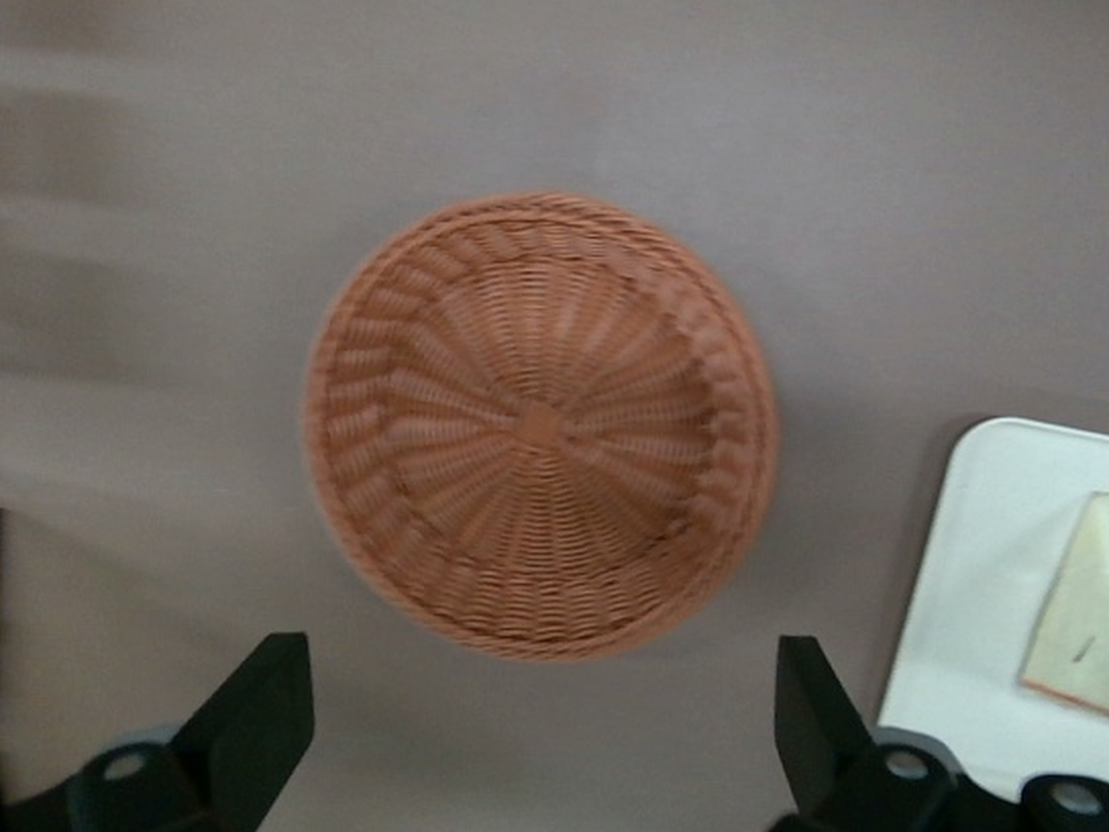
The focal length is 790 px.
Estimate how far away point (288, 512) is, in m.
0.57
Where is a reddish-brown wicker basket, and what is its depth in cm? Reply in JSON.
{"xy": [543, 408], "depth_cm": 51.9}
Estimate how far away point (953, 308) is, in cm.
49.9
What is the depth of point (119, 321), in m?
0.56
